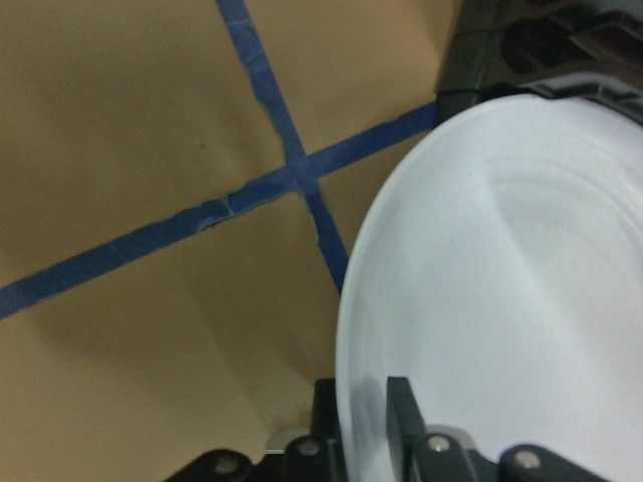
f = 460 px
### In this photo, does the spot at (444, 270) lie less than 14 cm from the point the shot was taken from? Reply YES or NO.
NO.

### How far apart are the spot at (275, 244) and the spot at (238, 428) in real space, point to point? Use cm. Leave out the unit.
8.0

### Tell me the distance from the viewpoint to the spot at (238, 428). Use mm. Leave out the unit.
198

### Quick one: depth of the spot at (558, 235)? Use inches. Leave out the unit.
7.9

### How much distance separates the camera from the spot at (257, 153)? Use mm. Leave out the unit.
189

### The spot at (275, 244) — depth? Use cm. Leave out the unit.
19.5

